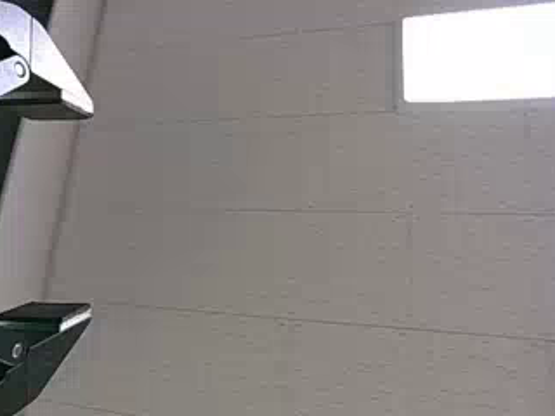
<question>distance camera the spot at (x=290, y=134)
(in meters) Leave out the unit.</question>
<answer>1.133</answer>
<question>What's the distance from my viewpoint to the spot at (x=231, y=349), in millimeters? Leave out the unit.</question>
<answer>1006</answer>
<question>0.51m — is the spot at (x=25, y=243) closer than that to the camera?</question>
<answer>no</answer>
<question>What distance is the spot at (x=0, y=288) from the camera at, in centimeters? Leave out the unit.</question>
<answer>98.4</answer>
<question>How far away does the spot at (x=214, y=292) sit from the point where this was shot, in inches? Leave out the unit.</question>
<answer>41.5</answer>
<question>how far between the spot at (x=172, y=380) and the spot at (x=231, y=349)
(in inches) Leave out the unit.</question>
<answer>7.5</answer>
